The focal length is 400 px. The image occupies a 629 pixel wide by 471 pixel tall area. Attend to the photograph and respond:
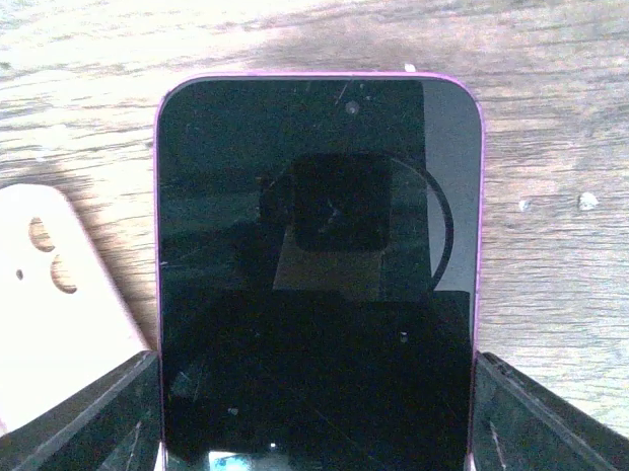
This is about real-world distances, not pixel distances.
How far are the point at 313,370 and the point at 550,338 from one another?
7.7cm

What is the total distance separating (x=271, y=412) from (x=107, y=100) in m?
0.12

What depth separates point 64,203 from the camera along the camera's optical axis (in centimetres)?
14.2

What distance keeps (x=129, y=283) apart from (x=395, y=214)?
0.331ft

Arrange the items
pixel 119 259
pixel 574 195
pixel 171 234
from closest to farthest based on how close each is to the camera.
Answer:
1. pixel 171 234
2. pixel 574 195
3. pixel 119 259

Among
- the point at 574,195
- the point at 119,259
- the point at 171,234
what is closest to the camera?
the point at 171,234

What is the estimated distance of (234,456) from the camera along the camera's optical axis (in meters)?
0.09

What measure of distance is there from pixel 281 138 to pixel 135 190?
75mm

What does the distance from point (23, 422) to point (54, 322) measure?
4.4 cm

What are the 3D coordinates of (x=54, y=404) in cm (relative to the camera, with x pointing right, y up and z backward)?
(-10.0, -6.5, -14.9)

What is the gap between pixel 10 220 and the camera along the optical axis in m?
0.15

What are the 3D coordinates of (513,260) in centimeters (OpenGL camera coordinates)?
(6.0, -0.8, -11.9)

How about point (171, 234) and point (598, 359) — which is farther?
point (598, 359)

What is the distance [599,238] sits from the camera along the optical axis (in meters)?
0.11

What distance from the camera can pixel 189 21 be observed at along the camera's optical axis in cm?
13.0

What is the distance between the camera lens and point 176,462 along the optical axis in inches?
3.50

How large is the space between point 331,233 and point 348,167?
0.59 inches

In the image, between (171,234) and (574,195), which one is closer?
(171,234)

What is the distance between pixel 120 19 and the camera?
13.4cm

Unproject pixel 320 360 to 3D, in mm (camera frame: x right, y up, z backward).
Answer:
(1, -28, -89)

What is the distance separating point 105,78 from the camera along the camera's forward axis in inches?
5.36

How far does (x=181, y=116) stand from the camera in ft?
0.28

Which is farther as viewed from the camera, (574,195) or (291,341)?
(574,195)
